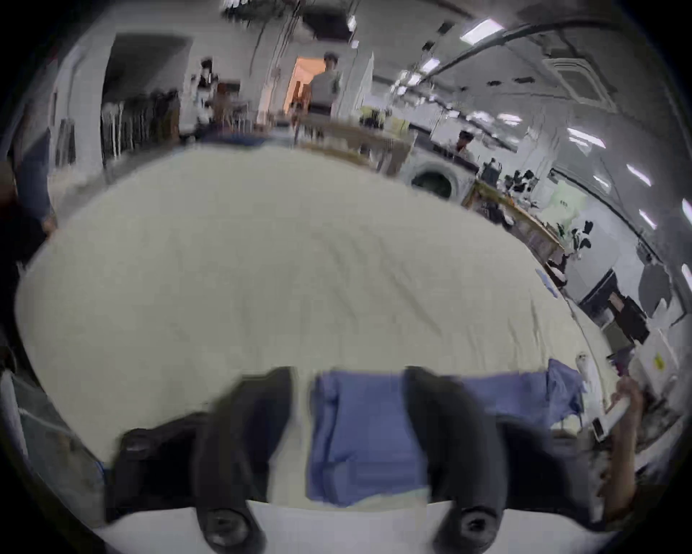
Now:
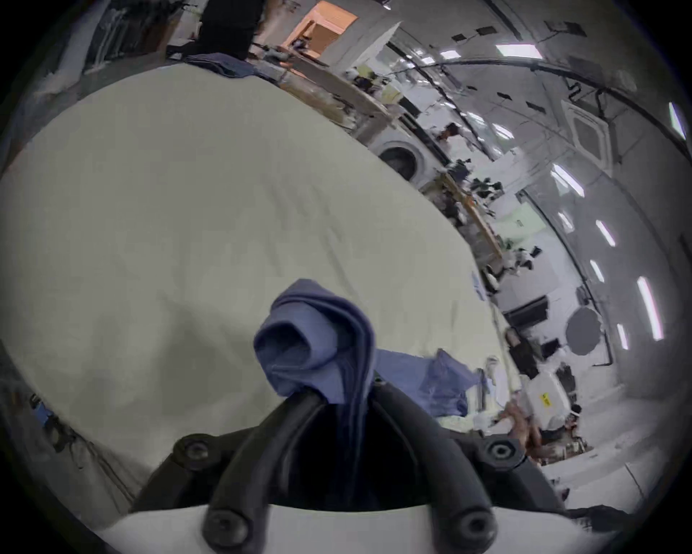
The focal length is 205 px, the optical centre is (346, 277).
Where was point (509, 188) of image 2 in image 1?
[540, 172]
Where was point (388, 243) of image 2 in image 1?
[454, 266]
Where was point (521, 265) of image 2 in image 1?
[580, 247]
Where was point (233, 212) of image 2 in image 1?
[297, 269]
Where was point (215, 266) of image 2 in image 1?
[291, 325]
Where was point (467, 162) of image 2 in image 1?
[493, 162]
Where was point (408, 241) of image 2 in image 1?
[471, 258]
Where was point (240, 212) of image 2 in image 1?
[304, 267]
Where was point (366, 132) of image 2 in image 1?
[390, 165]
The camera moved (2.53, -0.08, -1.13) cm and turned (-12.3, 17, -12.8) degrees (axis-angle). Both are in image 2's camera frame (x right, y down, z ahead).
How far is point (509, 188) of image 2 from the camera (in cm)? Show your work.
Match in image 1: (540, 172)
Lens distortion: too large to triangulate
Depth ≈ 498.6 cm
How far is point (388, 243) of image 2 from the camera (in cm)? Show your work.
Match in image 1: (454, 266)
Lens distortion: too large to triangulate
Depth ≈ 55.4 cm
